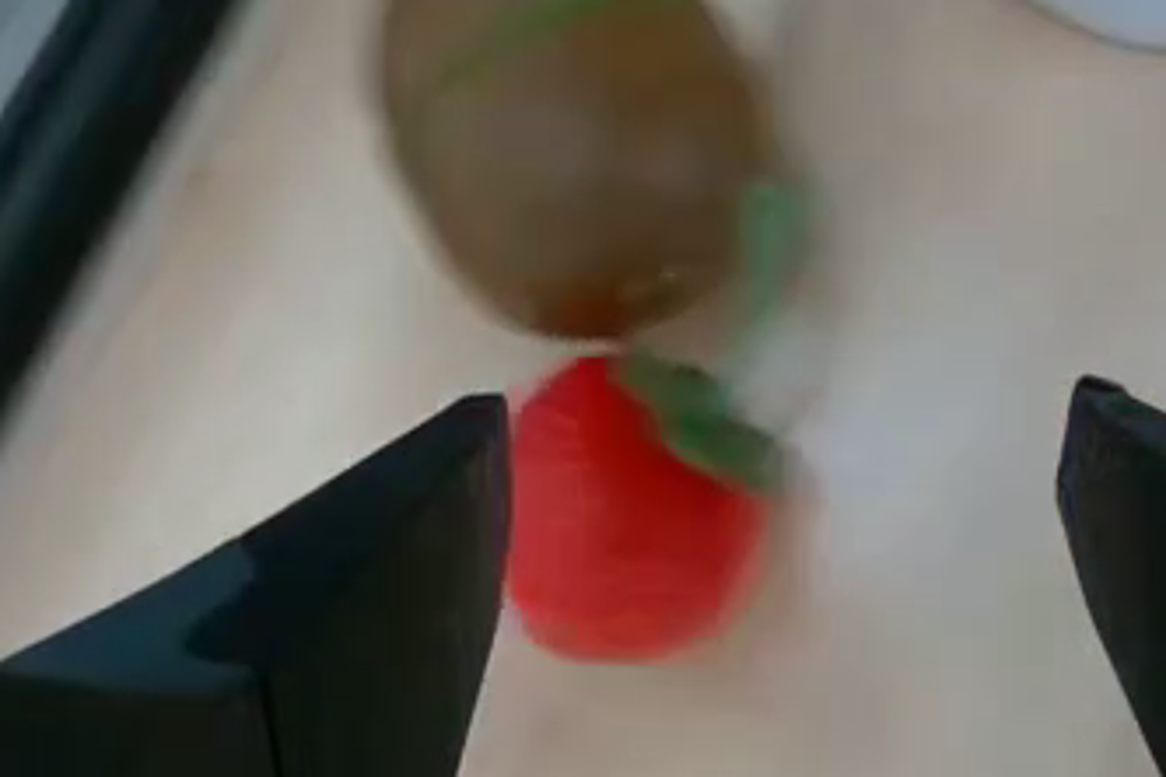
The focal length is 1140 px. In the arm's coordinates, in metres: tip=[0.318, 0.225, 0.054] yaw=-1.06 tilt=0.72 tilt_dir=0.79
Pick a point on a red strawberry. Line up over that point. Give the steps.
Red strawberry: pixel (642, 463)
Going straight down, the gripper lands at: (842, 504)
Gap right in the image ≈ -0.021 m
Gap up in the image ≈ 0.003 m
Image right, in the arm's axes = (cos(yaw), sin(yaw)) = (cos(-1.06), sin(-1.06)) = (0.489, -0.872)
Image up, in the arm's axes = (-sin(yaw), cos(yaw)) = (0.872, 0.489)
Move = gap right · image right + gap up · image up = -0.021 · (0.489, -0.872) + 0.003 · (0.872, 0.489) = (-0.008, 0.020) m
New position = tip + move = (0.318, 0.225) + (-0.008, 0.020) = (0.310, 0.245) m
Distance to move = √((-0.008)² + 0.020²) = 0.022 m
Lined up already (within 0.02 m)? 0.022 ≥ 0.02, so no
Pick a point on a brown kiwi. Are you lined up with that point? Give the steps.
Brown kiwi: pixel (572, 96)
Going straight down, the gripper lands at: (842, 504)
Gap right in the image ≈ -0.026 m
Gap up in the image ≈ 0.046 m
Image right, in the arm's axes = (cos(yaw), sin(yaw)) = (cos(-1.06), sin(-1.06)) = (0.489, -0.872)
Image up, in the arm's axes = (-sin(yaw), cos(yaw)) = (0.872, 0.489)
Move = gap right · image right + gap up · image up = -0.026 · (0.489, -0.872) + 0.046 · (0.872, 0.489) = (0.027, 0.045) m
New position = tip + move = (0.318, 0.225) + (0.027, 0.045) = (0.345, 0.270) m
Distance to move = √(0.027² + 0.045²) = 0.052 m
Lined up (within 0.02 m)? 0.052 ≥ 0.02, so no
